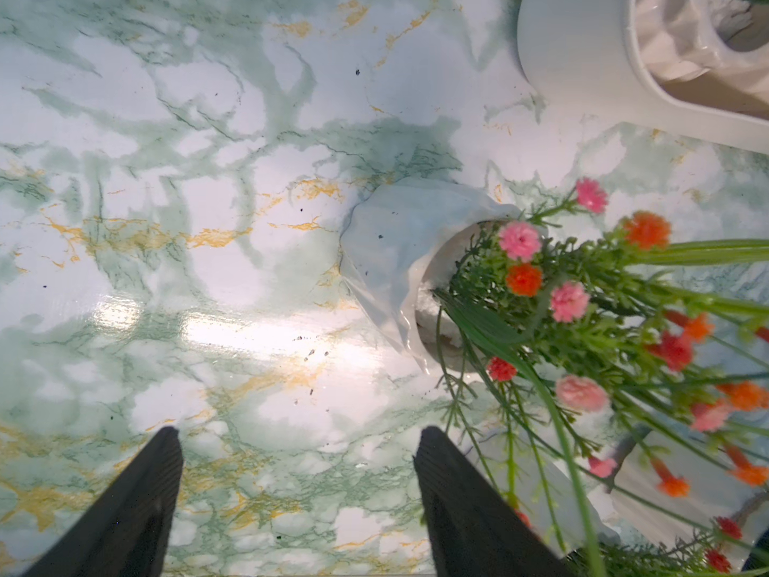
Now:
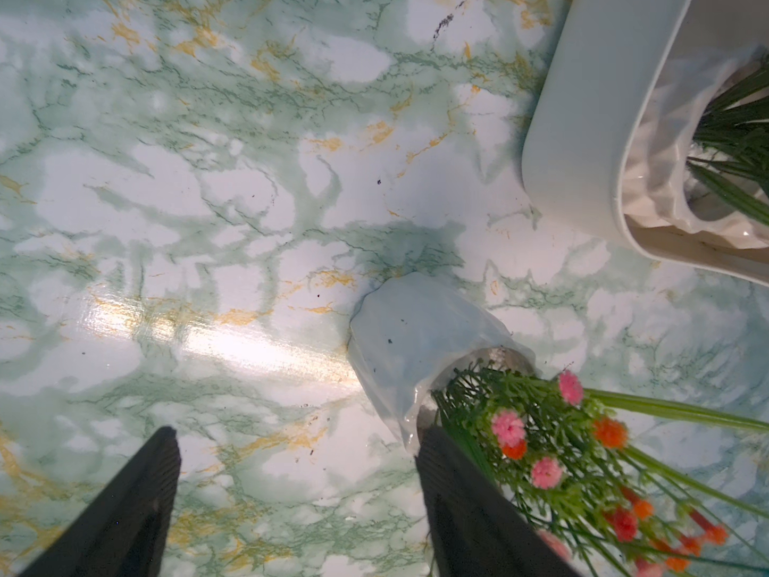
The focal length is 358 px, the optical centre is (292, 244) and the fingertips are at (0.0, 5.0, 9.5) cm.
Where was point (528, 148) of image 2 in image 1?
[522, 23]
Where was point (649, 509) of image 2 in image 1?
[705, 326]
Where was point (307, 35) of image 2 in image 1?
out of view
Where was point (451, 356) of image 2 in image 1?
[449, 229]
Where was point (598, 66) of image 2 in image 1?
out of view
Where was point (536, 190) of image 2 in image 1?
[536, 67]
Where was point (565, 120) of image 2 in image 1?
out of view
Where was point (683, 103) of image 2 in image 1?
out of view
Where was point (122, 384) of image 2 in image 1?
[92, 321]
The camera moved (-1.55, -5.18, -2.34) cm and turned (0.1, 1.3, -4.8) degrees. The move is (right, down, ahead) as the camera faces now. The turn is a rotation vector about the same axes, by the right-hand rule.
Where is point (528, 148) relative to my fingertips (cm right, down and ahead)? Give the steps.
In image 1: (522, 23)
Lens distortion: small
Corrected for the turn = (522, 23) rotated by (-0.1, -1.3, 4.8) degrees = (528, 46)
Disparity in y = 46 - 148 = -102 px
Pixels from centre = 46 - 244 = -198 px
Depth = (focal length * move down - pixels from centre * move ahead) / disparity = (358 * (-5.18) - (-198) * (-2.34)) / (-102) = (-1854.44 - 463.32) / (-102) = -2317.76 / (-102) = 22.7 cm
Right of the camera ~ 15.0 cm
Down from the camera ~ -5.7 cm
From the fingertips = (right, down, depth) - fingertips = (15.0, -5.7, 22.7) - (0.0, 5.0, 9.5) = (15.0, -10.7, 13.2) cm
Between the fingers? no
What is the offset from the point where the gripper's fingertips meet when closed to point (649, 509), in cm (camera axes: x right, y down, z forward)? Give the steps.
In image 1: (705, 326)
Lens distortion: small, but non-square pixels can throw off triangulation
Estimated depth ~ 11.4 cm
Right of the camera ~ 11.4 cm
Down from the camera ~ 8.0 cm
From the fingertips = (right, down, depth) - fingertips = (11.4, 8.0, 11.4) - (0.0, 5.0, 9.5) = (11.4, 3.0, 1.9) cm
Between the fingers? no
